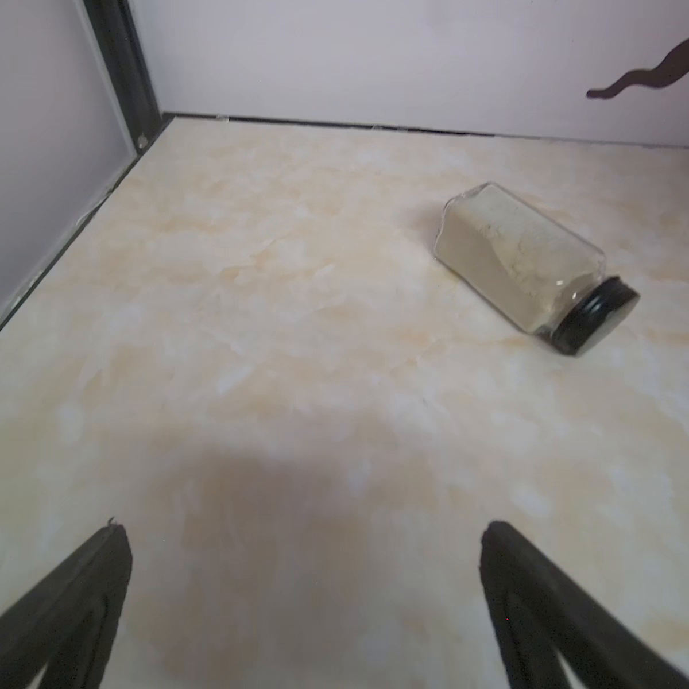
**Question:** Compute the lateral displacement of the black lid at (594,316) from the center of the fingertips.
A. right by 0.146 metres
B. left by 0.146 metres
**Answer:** A

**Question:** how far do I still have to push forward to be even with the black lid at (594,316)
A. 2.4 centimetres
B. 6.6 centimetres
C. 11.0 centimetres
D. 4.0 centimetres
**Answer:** C

